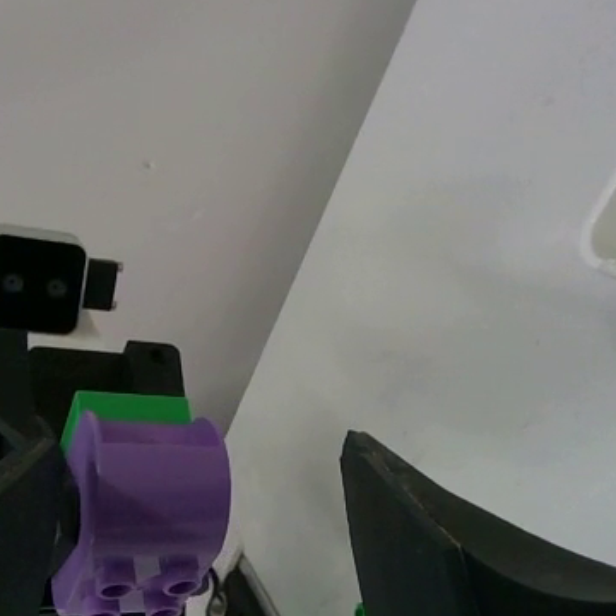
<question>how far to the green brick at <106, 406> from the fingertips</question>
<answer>3.6 cm.</answer>
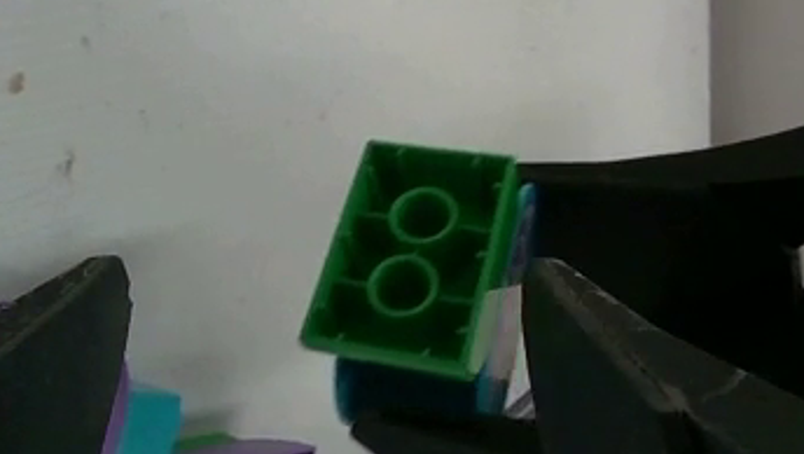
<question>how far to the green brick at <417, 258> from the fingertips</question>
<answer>2.9 cm.</answer>
